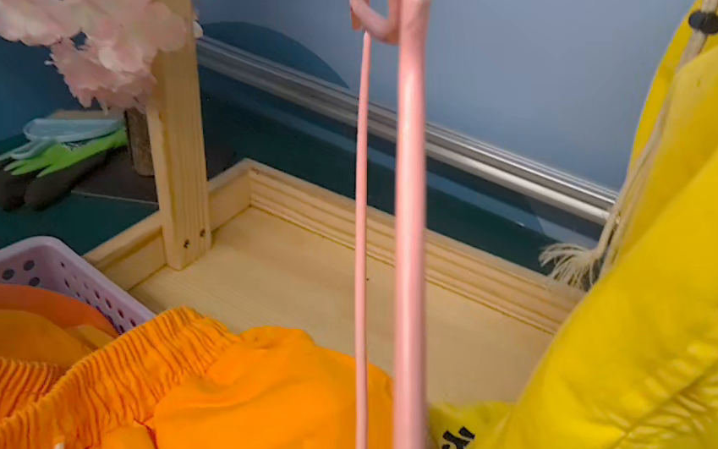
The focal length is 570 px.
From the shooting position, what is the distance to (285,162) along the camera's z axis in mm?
781

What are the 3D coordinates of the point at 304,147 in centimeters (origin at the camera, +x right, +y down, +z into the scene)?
(-7.2, -10.1, 82.4)

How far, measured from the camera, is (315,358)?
321mm

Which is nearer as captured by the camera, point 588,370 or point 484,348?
point 588,370

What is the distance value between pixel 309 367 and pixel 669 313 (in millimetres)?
208

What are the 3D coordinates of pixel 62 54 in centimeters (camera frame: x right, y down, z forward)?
(-22.1, -11.8, 45.2)

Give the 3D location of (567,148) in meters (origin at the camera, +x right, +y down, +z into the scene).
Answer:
(0.238, -0.079, 0.627)

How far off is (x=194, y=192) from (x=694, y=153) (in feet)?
1.538

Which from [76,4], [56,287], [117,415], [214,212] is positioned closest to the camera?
[117,415]

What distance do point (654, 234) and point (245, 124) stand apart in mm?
767

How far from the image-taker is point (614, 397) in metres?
0.169

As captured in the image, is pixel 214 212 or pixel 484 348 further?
pixel 214 212

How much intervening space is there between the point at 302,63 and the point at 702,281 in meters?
0.737

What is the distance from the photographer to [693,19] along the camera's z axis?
27.1 cm

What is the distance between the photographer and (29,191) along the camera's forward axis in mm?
661

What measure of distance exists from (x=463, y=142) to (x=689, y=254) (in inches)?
21.72

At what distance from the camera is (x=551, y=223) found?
657mm

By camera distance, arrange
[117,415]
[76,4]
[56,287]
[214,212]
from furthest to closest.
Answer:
[214,212], [56,287], [76,4], [117,415]

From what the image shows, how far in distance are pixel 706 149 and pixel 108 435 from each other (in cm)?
29.5

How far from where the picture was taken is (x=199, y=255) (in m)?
0.587

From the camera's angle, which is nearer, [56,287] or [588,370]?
[588,370]

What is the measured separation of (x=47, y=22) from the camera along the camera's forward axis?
38.2cm

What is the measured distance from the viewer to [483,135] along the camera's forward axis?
27.01 inches
